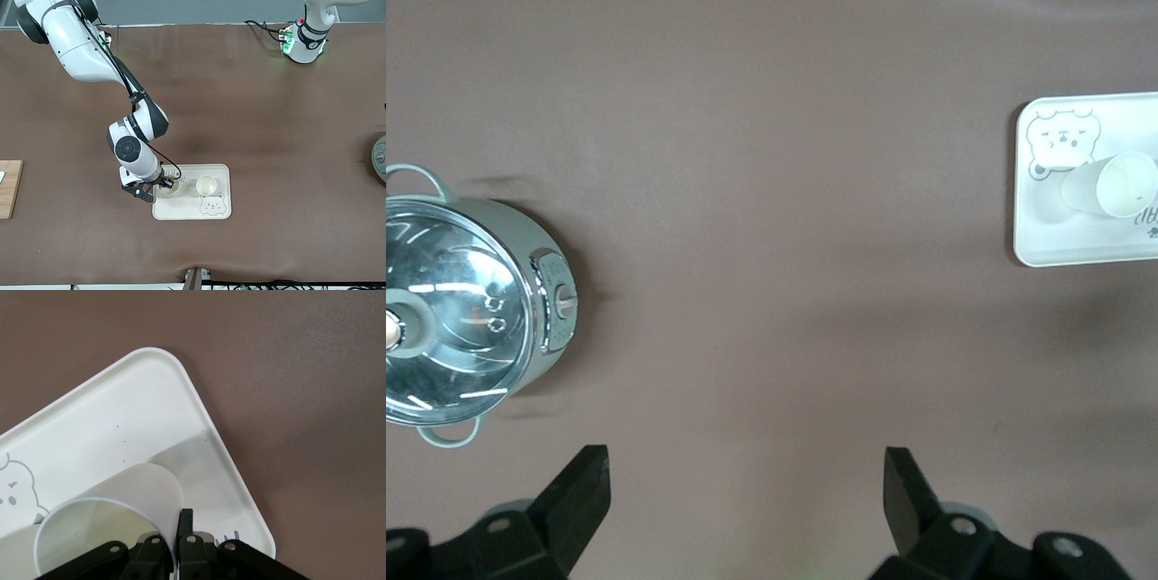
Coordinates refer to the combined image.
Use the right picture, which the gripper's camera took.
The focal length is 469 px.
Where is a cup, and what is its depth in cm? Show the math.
Location: (1122, 183)
Edge pixels: (1109, 157), (1109, 215)
Span in the image = 215 - 157 = 58 px
Real span ≈ 7.1 cm
Depth = focal length · real span / span in the image = 469 · 7.1 / 58 = 57.4 cm
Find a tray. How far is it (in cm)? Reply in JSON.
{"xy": [1062, 241], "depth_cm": 64.7}
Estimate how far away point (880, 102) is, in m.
0.60
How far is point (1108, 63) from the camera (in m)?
0.61
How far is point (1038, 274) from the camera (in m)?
0.66
